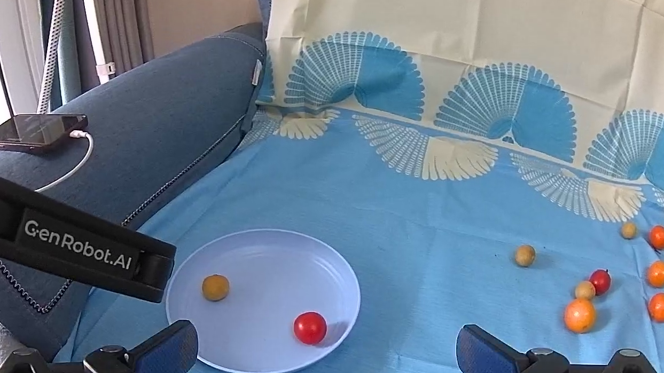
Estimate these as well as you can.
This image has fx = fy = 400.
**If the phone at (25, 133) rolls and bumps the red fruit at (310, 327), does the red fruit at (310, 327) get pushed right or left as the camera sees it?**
Right

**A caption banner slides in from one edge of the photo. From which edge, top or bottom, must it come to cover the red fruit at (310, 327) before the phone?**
Bottom

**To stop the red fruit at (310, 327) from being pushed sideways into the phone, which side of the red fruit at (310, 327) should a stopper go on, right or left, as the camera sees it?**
Left

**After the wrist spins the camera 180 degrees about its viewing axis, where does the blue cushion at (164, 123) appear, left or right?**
Right

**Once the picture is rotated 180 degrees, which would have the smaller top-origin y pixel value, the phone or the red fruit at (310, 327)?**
The red fruit

